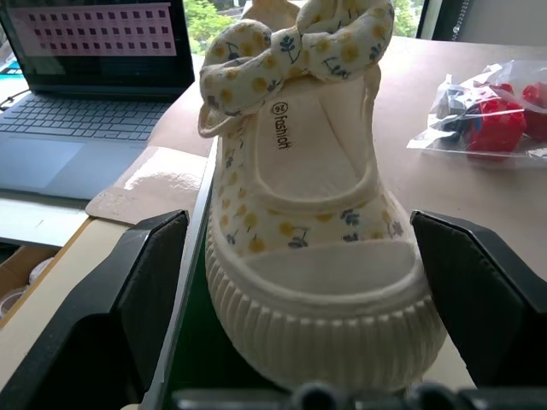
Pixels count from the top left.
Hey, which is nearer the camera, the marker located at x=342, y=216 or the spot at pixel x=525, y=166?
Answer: Not in the image.
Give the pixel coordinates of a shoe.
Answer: x=303, y=214
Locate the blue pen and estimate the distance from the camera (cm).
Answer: Blue pen not visible.
